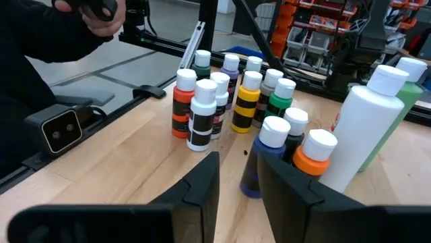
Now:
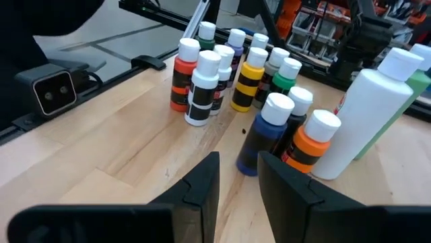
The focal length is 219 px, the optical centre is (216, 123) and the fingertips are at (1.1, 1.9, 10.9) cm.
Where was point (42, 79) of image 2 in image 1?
[49, 120]
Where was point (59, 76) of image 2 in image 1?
[65, 115]
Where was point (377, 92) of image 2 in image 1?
[369, 108]
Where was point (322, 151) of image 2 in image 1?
[323, 170]
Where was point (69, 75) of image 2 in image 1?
[74, 113]
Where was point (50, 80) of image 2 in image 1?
[56, 120]
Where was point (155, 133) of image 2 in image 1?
[159, 162]
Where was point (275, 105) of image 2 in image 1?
[271, 129]
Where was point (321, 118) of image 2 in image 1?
[317, 138]
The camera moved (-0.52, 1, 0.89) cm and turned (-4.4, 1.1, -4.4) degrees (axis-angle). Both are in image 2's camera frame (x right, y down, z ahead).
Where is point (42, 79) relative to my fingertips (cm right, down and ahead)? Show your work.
In image 1: (49, 120)
Lens distortion: small
Corrected for the turn = (49, 120) rotated by (4.4, -1.1, 4.4) degrees = (43, 90)
Disparity in y = 90 − 79 = 11 px
Pixels from centre = 90 − 123 = -33 px
Depth = (focal length × move down − pixels from centre × move ahead) / disparity = (219 × 1 − (-33) × 0.89) / 11 = (219 − (-29.37)) / 11 = 248.37 / 11 = 22.6 cm
Right of the camera ≈ -18.3 cm
Down from the camera ≈ -4.5 cm
Offset = (right, down, depth) − fingertips = (-18.3, -4.5, 22.6) − (1.1, 1.9, 10.9) = (-19.4, -6.4, 11.7) cm
Between the fingers? no
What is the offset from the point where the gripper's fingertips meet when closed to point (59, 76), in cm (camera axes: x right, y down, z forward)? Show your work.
In image 1: (65, 115)
Lens distortion: small
Corrected for the turn = (65, 115) rotated by (4.4, -1.1, 4.4) degrees = (59, 86)
Disparity in y = 86 − 76 = 10 px
Pixels from centre = 86 − 123 = -37 px
Depth = (focal length × move down − pixels from centre × move ahead) / disparity = (219 × 1 − (-37) × 0.89) / 10 = (219 − (-32.93)) / 10 = 251.93 / 10 = 25.2 cm
Right of the camera ≈ -18.3 cm
Down from the camera ≈ -5.4 cm
Offset = (right, down, depth) − fingertips = (-18.3, -5.4, 25.2) − (1.1, 1.9, 10.9) = (-19.4, -7.3, 14.3) cm
Between the fingers? no
